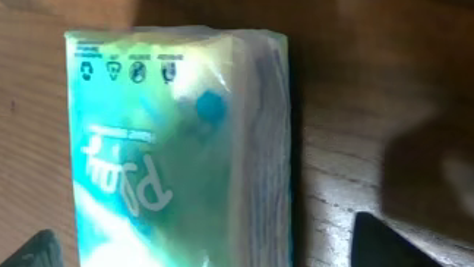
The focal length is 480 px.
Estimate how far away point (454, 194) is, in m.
0.09
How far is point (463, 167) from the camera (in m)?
0.09
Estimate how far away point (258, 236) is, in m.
0.10
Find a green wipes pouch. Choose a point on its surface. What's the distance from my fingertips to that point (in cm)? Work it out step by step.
Where the fingertips would meet: at (192, 263), depth: about 9.5 cm
Green wipes pouch: at (176, 90), depth: about 9.3 cm
Ahead = object depth - fingertip depth = 9.3 - 9.5 = -0.2 cm
Right of the fingertips: about -0.3 cm
Down from the fingertips: about -3.5 cm
Straight-line distance = sqrt(ahead^2 + right^2 + down^2) = sqrt((-0.2)^2 + (-0.3)^2 + (-3.5)^2) = 3.5 cm
